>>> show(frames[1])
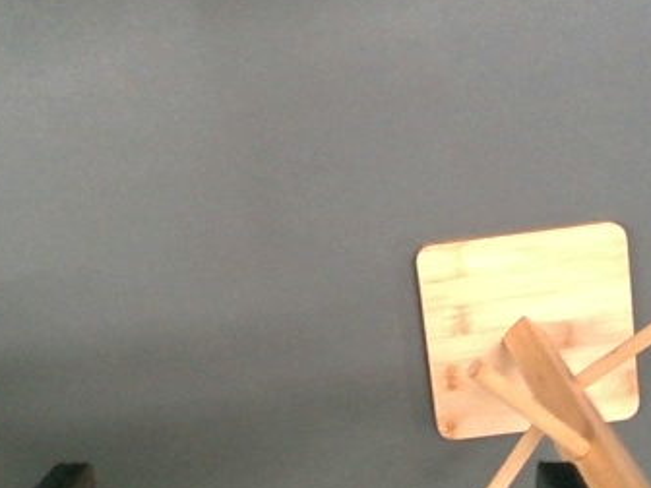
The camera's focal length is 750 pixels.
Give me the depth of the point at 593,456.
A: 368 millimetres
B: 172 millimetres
A: 368 millimetres
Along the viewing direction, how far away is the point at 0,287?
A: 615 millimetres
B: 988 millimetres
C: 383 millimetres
A: 615 millimetres
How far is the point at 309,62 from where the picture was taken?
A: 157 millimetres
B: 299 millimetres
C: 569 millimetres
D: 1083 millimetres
C: 569 millimetres
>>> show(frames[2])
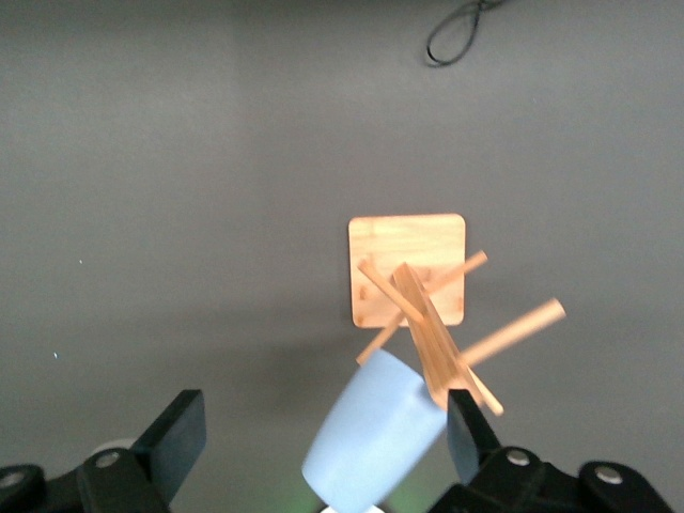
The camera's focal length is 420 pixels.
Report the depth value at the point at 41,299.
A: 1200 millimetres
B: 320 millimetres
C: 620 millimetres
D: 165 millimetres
C: 620 millimetres
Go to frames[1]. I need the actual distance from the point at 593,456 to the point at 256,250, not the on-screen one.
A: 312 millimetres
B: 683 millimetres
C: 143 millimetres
A: 312 millimetres
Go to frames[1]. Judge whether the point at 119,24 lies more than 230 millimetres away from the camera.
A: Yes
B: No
A: Yes
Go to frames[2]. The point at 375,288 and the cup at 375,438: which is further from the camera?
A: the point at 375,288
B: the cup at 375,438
A: the point at 375,288
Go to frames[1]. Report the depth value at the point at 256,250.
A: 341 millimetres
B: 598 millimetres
B: 598 millimetres
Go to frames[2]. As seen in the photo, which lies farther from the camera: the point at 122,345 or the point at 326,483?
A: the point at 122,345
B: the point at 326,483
A: the point at 122,345
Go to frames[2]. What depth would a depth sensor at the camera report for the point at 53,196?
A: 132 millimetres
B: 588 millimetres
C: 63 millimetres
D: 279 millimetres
B: 588 millimetres
